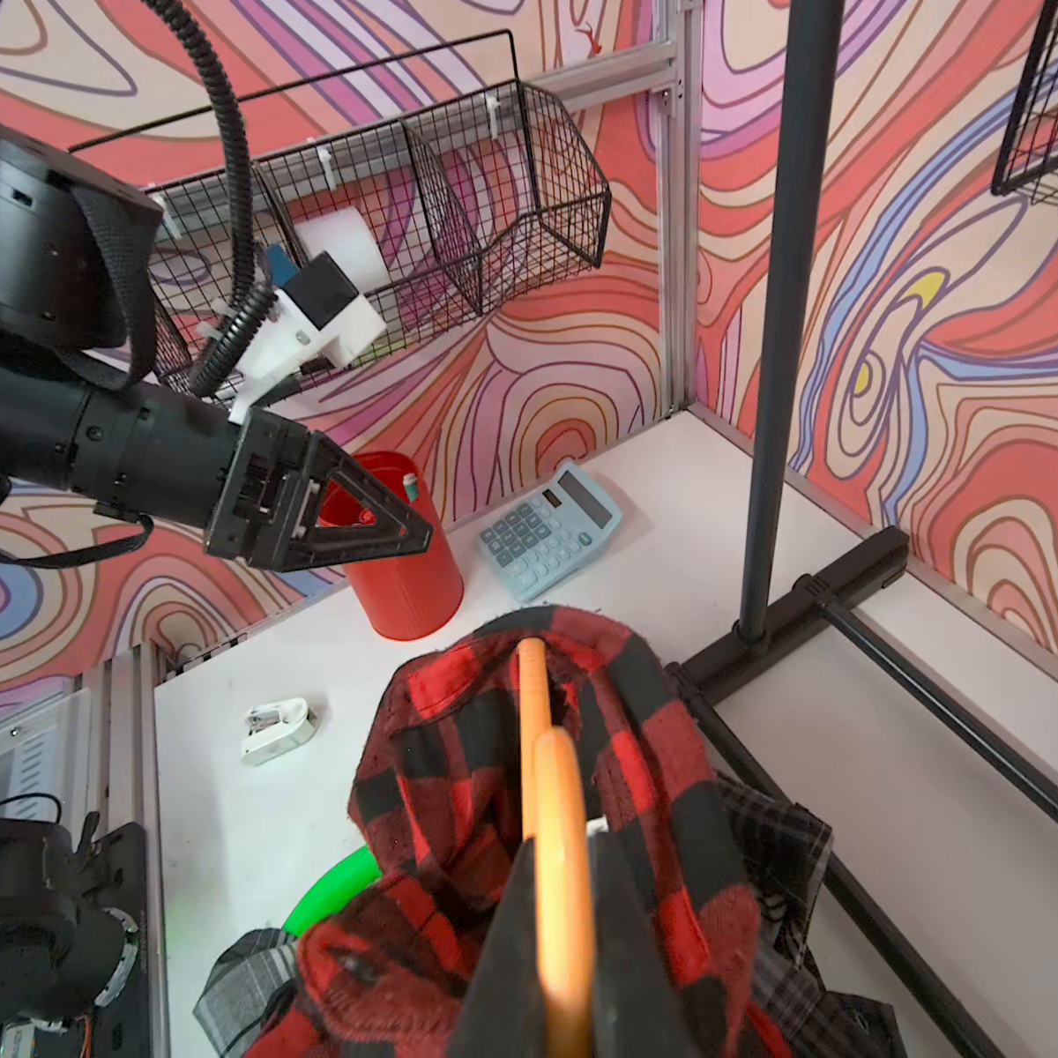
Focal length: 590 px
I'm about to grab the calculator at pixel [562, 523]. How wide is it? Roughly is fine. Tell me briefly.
For the calculator at pixel [562, 523], the width is 15 cm.
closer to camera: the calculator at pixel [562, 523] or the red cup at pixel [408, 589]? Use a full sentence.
Of the calculator at pixel [562, 523] and the red cup at pixel [408, 589], the camera is closer to the red cup.
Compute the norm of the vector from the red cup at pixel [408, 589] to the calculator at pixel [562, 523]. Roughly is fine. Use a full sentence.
Taking depth into account, the red cup at pixel [408, 589] and the calculator at pixel [562, 523] are 18 cm apart.
